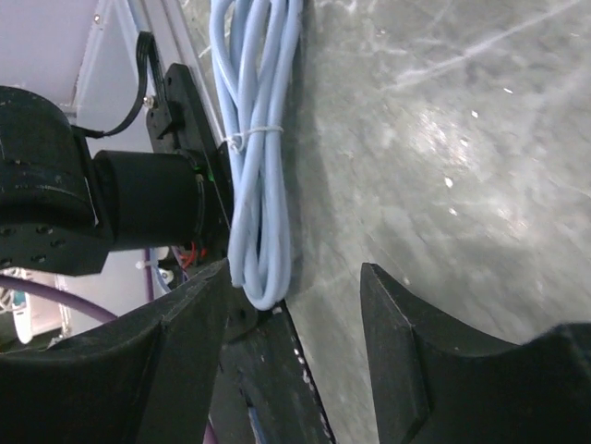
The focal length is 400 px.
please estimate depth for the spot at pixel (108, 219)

Roughly 22.2cm

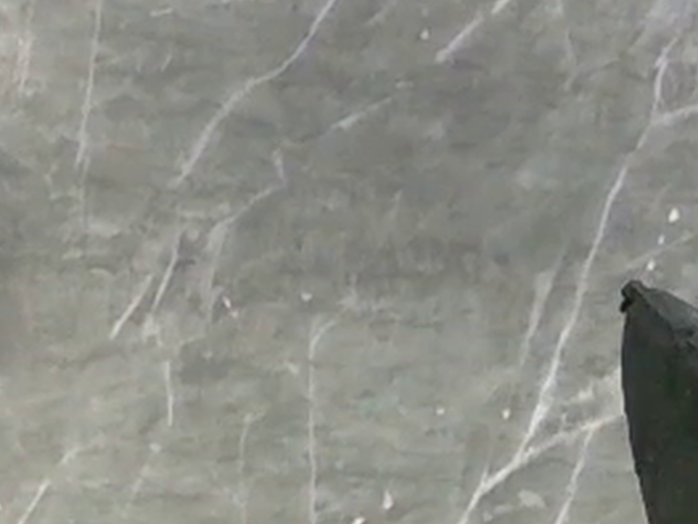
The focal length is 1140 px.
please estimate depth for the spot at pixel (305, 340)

Roughly 38.9cm

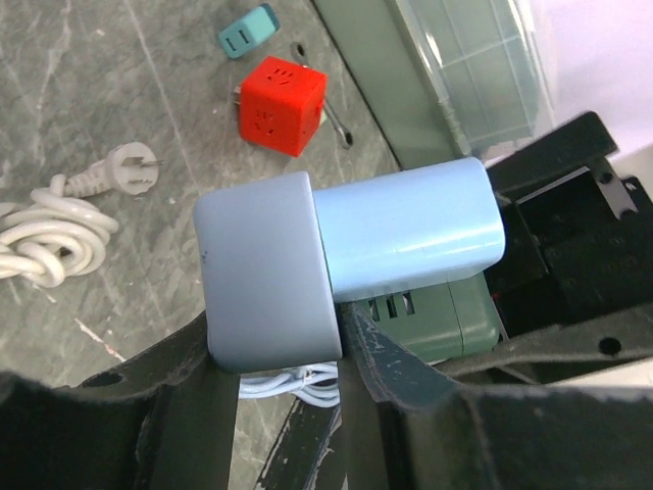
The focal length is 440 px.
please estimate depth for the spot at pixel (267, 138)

Roughly 40.7cm

